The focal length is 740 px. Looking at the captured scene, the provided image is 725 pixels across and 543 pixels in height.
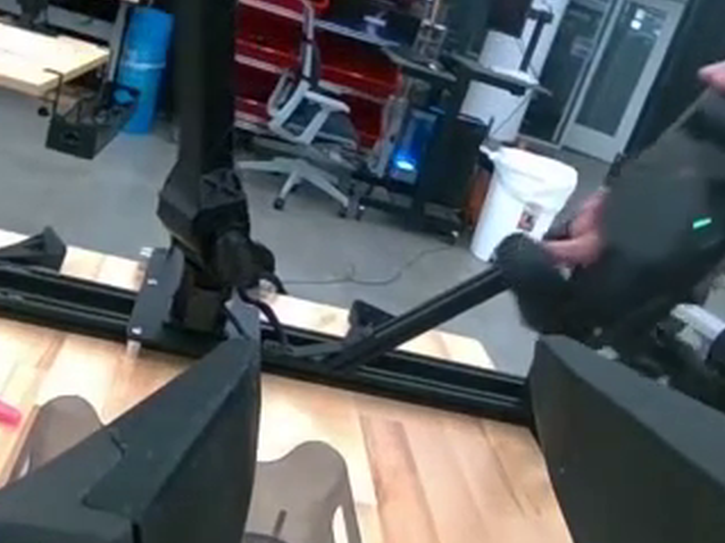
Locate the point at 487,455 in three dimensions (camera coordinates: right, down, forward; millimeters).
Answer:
(117, 173, 704)

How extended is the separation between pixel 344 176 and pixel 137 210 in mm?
1334

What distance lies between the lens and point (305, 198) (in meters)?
4.107

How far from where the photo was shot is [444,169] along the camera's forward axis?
4.034 metres

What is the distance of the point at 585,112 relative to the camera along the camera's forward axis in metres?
5.041

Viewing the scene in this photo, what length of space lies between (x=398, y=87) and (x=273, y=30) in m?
0.734

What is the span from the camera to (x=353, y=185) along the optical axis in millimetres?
4108

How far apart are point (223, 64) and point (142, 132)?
3.664 meters

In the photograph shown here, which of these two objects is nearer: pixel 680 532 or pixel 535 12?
pixel 680 532

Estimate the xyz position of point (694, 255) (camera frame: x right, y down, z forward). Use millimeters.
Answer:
(166, -8, 374)

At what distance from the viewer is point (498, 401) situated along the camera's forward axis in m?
0.778

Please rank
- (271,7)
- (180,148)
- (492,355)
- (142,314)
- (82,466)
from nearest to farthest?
(82,466)
(180,148)
(142,314)
(492,355)
(271,7)

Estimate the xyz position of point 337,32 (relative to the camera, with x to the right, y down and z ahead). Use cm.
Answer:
(-13.6, -127.8, 389.1)

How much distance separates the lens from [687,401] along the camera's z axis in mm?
85

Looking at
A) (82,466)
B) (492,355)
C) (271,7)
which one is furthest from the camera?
(271,7)

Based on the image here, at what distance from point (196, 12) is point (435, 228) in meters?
3.640

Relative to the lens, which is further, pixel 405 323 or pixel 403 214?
pixel 403 214

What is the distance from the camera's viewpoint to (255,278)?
687 millimetres

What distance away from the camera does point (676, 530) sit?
73 millimetres

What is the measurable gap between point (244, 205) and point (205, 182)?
45 millimetres

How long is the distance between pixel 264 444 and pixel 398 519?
0.409ft

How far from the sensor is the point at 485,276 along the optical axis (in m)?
0.705
